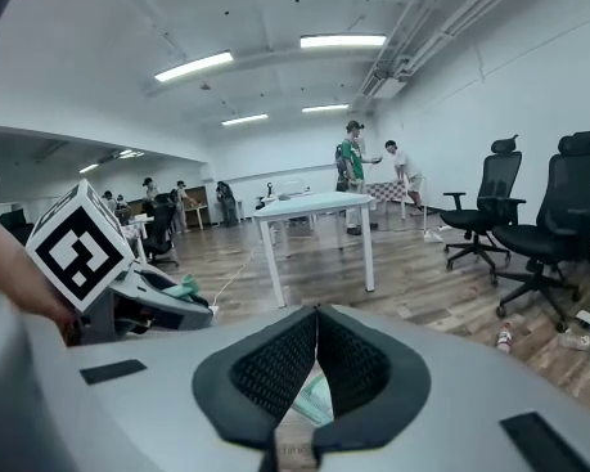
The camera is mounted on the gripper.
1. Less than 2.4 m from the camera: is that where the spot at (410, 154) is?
no
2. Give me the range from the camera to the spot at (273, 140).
5.2 m
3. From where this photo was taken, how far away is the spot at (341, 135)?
5.1 m
